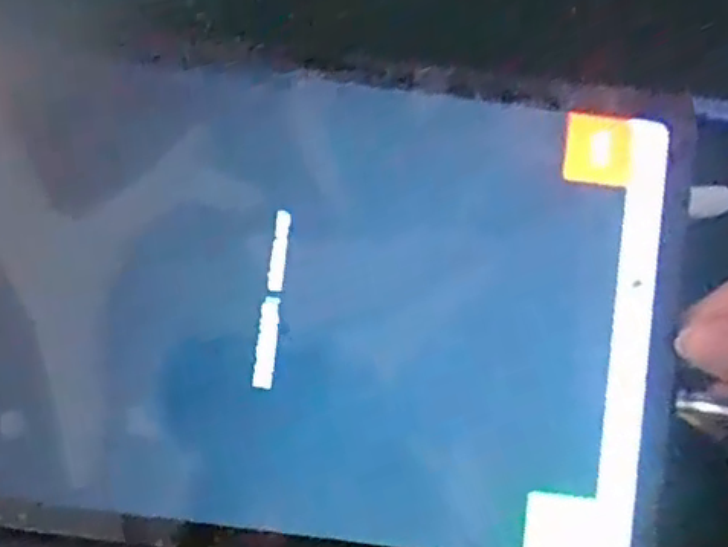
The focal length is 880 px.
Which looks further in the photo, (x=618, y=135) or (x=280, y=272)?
(x=618, y=135)

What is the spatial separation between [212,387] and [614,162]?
0.453ft

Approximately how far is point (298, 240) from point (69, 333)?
7.3 cm

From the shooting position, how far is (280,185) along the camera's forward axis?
0.269 metres

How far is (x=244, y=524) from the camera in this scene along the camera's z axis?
0.823ft

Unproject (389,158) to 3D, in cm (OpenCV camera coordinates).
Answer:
(0.5, -3.4, 27.9)

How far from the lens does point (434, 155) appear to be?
0.282m

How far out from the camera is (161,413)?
0.252 metres

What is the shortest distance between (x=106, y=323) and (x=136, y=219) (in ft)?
0.107

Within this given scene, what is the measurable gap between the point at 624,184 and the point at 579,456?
0.083m

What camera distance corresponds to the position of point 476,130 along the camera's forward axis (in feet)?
0.937

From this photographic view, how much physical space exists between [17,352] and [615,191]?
18.5cm

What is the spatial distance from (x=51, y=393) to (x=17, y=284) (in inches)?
1.33

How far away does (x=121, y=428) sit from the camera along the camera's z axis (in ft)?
0.813

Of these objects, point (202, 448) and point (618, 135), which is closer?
point (202, 448)

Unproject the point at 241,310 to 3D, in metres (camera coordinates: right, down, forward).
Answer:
(-0.037, 0.011, 0.261)

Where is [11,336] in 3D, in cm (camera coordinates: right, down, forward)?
(-10.4, 1.8, 24.6)

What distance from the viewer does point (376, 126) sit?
0.914ft

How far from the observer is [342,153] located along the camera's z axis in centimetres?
27.6

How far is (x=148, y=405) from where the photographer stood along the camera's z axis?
251 mm
